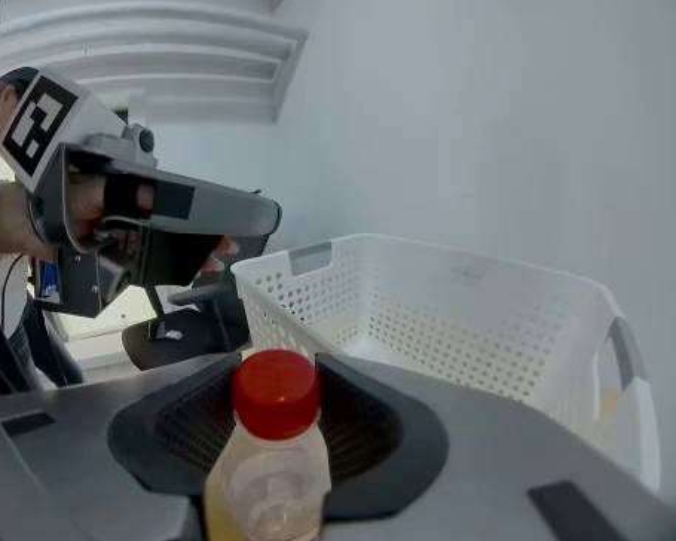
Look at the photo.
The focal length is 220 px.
Roughly how far is the basket at x=462, y=297 from the spot at pixel x=360, y=73 in the actual scene?
~105.2 centimeters
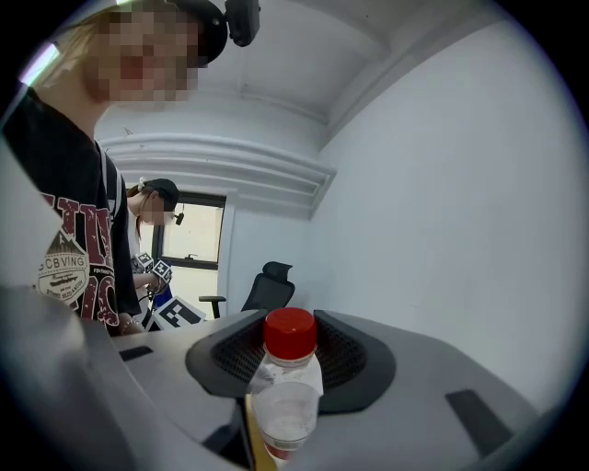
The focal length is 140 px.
Roughly how far is the spot at pixel x=348, y=126 from the spot at pixel x=194, y=270 in the actual scene?
~238.7 centimeters
